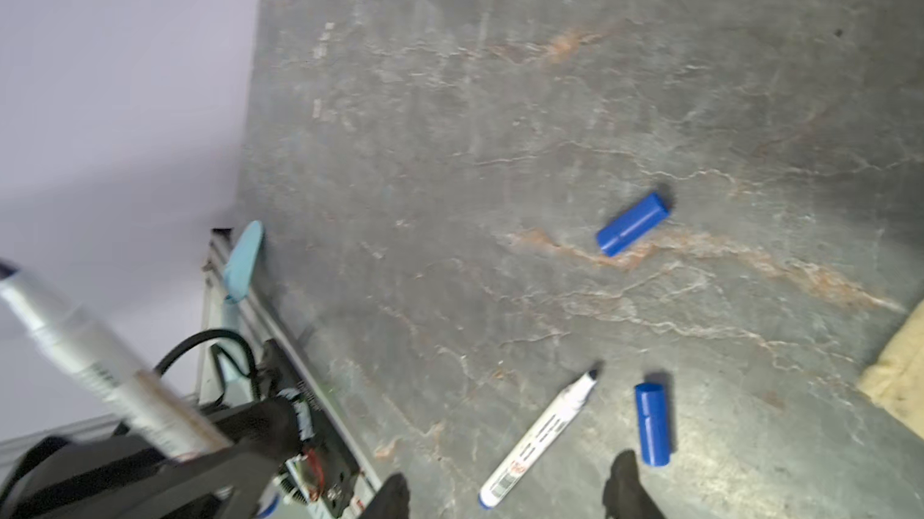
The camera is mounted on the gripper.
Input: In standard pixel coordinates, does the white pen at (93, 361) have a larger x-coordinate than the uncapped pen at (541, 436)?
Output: no
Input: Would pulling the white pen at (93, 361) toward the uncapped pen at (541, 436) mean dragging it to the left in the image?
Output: no
